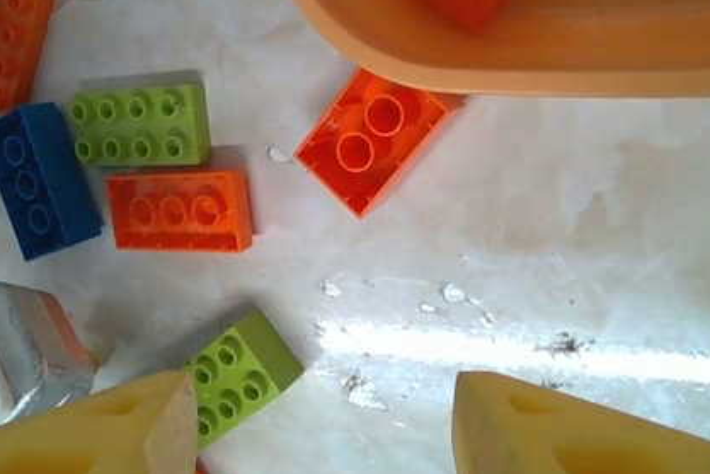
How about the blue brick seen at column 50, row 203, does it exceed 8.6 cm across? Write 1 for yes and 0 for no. 0
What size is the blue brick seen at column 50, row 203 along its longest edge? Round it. 6 cm
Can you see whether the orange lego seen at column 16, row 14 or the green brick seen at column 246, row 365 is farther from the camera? the orange lego
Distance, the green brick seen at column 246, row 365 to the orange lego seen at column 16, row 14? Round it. 18 cm
